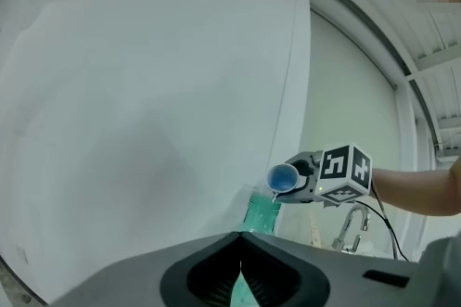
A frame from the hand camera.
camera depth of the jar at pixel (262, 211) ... 252 mm
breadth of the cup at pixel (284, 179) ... 74 mm
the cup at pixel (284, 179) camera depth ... 316 mm
